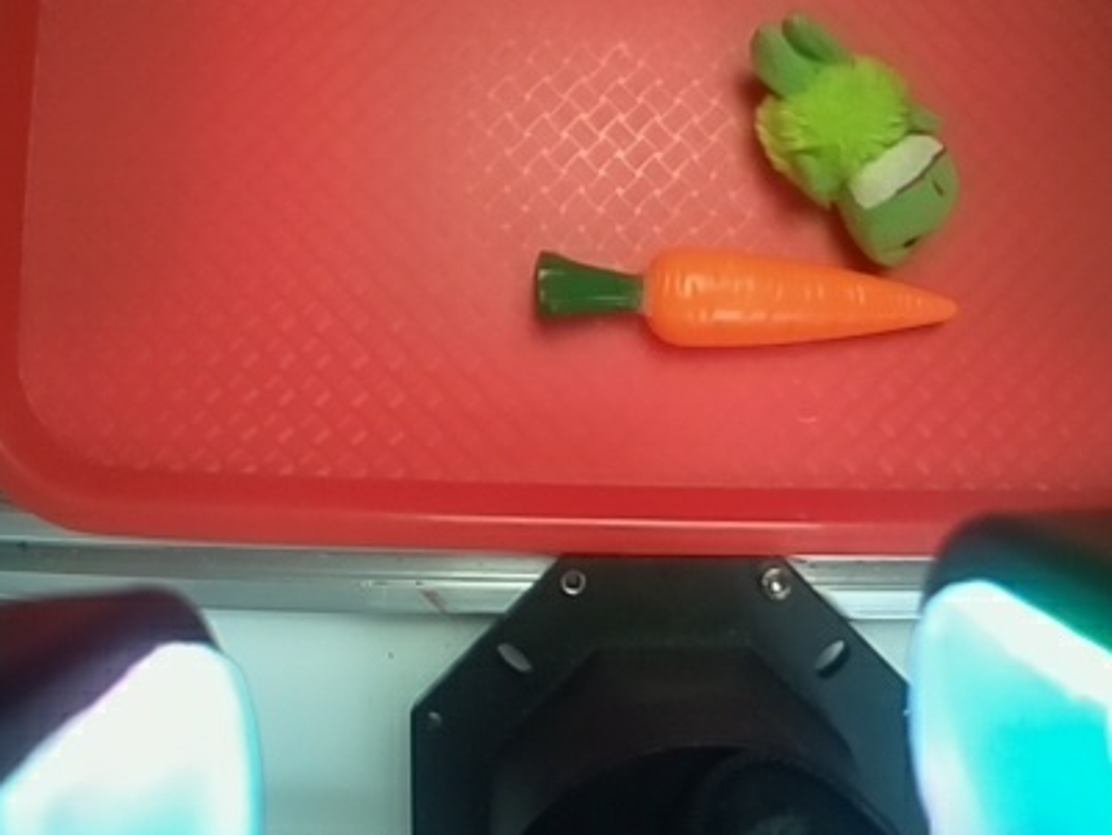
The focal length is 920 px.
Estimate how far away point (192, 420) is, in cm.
27.9
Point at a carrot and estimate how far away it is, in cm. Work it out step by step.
Location: (702, 298)
Edge pixels: (536, 298), (944, 298)
Size in the image = 944 - 536 = 408 px
Actual size: about 12.3 cm
Depth = focal length * actual size / size in the image = 920 * 12.3 / 408 = 27.7 cm
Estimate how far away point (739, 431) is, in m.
0.282
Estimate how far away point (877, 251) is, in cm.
26.4
